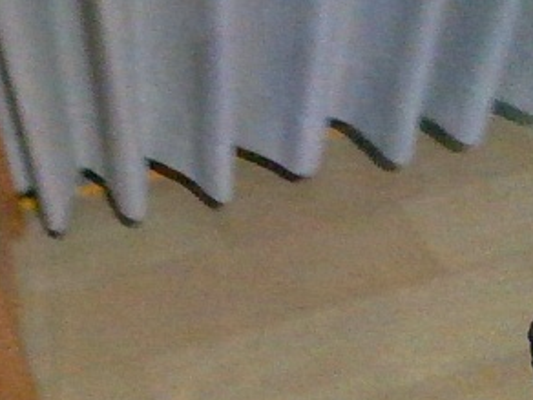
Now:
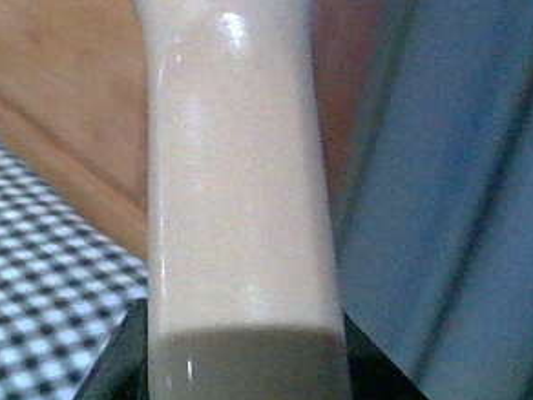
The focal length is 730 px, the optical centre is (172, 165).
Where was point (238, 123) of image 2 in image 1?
moved
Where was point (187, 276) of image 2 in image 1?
moved
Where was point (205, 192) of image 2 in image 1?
moved
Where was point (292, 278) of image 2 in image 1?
moved
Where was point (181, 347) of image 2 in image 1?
moved
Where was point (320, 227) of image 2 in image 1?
moved
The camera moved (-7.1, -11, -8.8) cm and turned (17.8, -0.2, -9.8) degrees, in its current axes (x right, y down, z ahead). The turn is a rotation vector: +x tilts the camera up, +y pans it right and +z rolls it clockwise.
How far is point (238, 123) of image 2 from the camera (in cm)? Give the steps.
In image 1: it moved, so can't triangulate
Depth by eye ~ 8.9 cm
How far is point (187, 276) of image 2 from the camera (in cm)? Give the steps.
In image 1: it moved, so can't triangulate
Depth by eye ~ 8.2 cm
